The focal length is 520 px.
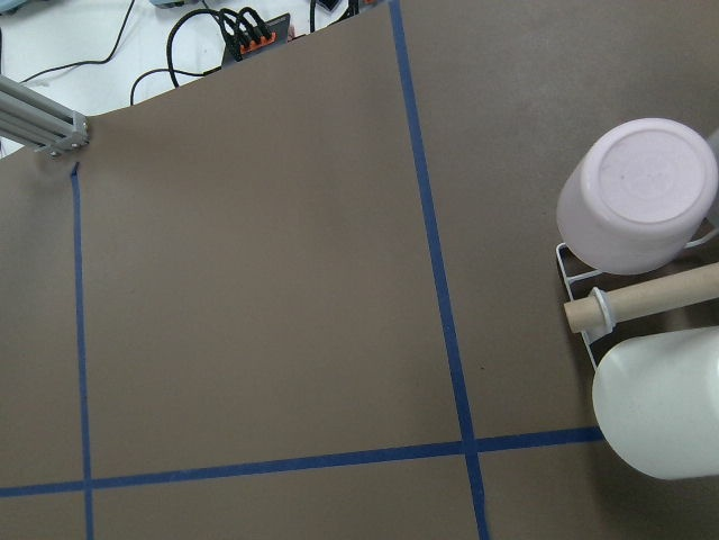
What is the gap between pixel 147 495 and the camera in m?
0.497

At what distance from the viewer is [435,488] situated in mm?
402

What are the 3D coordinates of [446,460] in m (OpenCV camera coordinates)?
(0.066, 0.149, 0.402)

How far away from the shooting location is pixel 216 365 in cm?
49.2

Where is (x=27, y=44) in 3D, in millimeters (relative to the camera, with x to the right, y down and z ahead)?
(-542, -364, 840)

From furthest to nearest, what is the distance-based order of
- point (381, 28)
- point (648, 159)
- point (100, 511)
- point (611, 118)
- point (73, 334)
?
point (73, 334)
point (100, 511)
point (381, 28)
point (611, 118)
point (648, 159)

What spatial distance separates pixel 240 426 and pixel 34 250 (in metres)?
0.348

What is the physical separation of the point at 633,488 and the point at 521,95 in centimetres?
30.6

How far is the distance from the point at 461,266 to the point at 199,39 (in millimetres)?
506

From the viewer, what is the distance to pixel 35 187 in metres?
0.624

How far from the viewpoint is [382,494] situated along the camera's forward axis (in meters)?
0.416

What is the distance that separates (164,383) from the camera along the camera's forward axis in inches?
20.10

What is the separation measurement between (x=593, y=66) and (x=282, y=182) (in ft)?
0.930

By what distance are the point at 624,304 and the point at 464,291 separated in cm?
20.2

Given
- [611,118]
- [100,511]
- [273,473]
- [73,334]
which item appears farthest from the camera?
[73,334]

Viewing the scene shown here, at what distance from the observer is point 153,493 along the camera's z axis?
495mm

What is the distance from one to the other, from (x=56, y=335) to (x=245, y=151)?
298mm

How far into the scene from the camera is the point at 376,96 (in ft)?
1.556

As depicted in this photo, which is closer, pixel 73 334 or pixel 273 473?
pixel 273 473

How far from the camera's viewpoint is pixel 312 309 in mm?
464

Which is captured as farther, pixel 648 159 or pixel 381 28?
pixel 381 28

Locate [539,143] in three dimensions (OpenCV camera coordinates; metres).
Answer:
(0.143, -0.099, 0.414)

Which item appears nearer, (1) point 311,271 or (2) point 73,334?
(1) point 311,271
